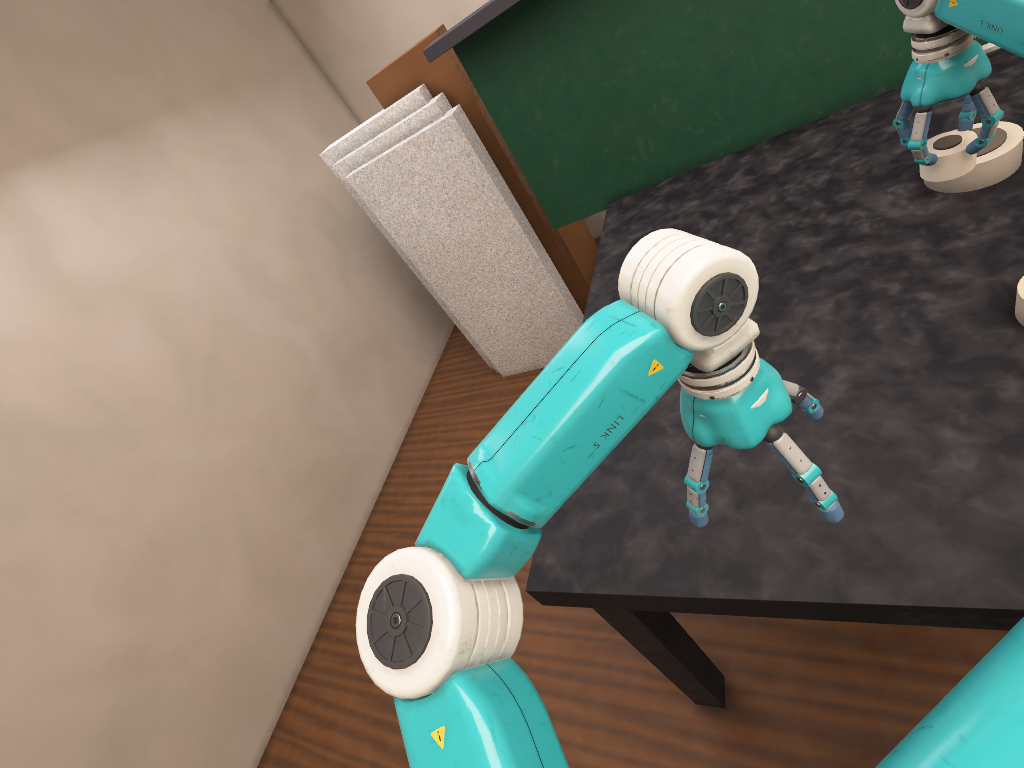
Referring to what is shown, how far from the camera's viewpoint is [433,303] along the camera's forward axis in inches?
121.12

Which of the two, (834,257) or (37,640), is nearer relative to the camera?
(834,257)

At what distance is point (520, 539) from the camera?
0.350 meters

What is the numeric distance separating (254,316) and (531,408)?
205.8 cm

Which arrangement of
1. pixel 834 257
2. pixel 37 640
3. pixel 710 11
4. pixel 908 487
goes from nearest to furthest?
pixel 908 487, pixel 834 257, pixel 710 11, pixel 37 640

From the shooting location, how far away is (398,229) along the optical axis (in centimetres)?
201.4

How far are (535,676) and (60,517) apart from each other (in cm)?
145.1

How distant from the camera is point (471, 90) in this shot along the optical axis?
66.65 inches

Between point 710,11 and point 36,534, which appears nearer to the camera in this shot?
point 710,11

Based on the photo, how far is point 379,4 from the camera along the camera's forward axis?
7.713 feet

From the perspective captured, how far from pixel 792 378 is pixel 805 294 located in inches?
7.87

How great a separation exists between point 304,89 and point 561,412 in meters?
2.869

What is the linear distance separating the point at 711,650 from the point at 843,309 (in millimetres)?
915

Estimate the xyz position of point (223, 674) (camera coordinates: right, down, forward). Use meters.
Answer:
(-0.993, 1.000, 1.740)

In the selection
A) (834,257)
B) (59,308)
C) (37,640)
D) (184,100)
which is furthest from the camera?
(184,100)

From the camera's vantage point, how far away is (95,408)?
5.171 ft

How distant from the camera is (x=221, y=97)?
213.7cm

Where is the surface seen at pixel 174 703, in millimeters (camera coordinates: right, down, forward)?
(-1073, 1016, 1607)

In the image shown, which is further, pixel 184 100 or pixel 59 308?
pixel 184 100

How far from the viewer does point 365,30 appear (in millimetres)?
2448

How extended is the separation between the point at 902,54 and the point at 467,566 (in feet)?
4.876

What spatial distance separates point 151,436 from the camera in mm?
1690

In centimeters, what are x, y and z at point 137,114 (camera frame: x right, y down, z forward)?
(-136.4, -98.2, 184.1)
